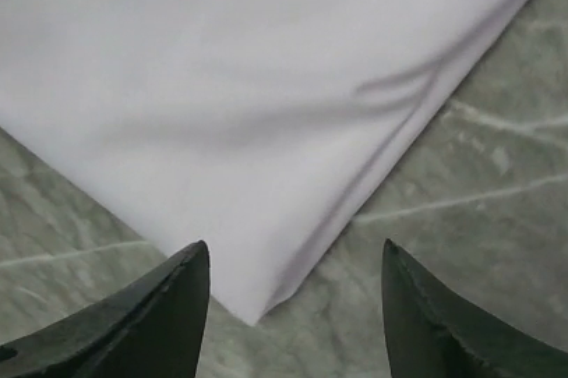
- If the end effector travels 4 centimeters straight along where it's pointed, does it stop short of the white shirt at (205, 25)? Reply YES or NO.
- YES
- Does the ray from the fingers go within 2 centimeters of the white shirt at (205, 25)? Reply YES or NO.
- NO
